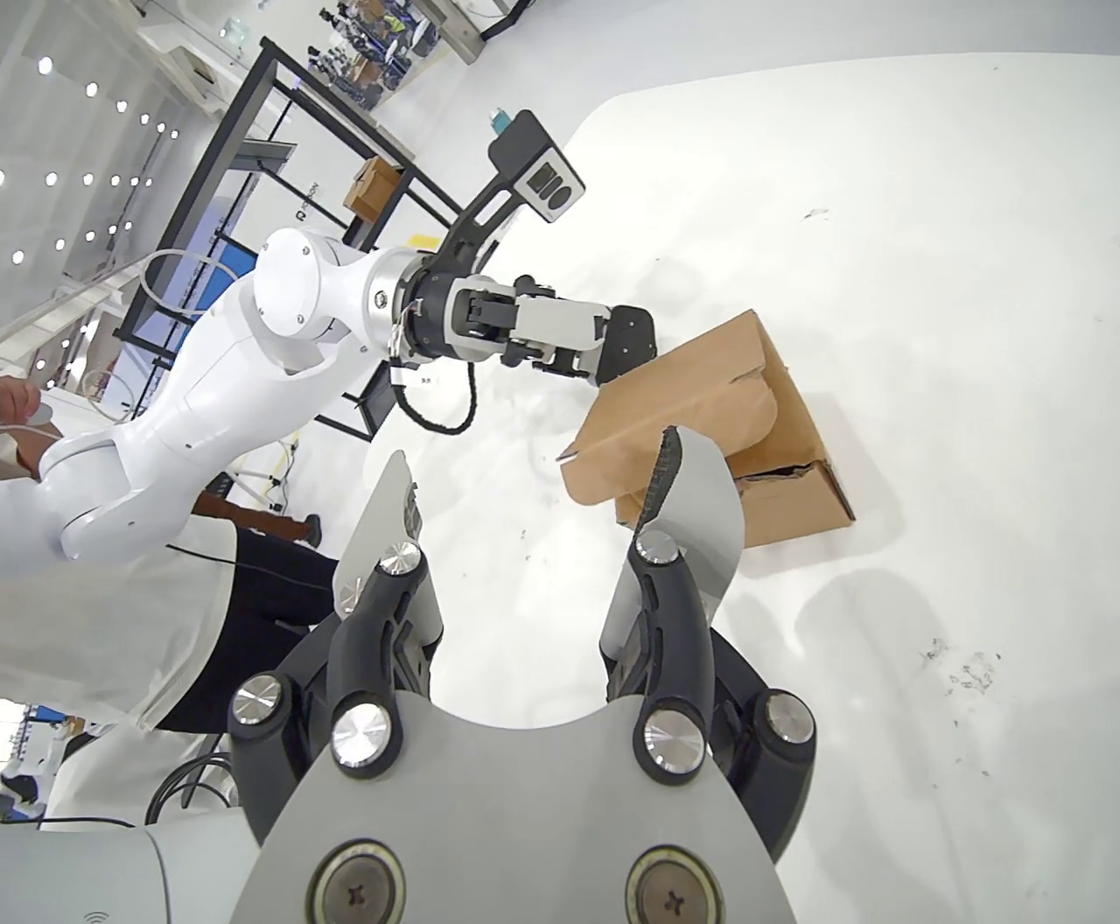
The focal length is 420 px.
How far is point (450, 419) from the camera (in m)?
0.496
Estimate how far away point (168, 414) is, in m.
0.334
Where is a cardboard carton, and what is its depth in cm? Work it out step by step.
Pixel: (371, 191)
Edges: (357, 214), (386, 161)
Span in the image = √((386 − 357)² + (214 − 161)²) = 60 px
True span ≈ 16.3 cm
Distance = focal length × true span ÷ span in the image = 420 × 16.3 ÷ 60 = 114.1 cm
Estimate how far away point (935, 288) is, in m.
0.201
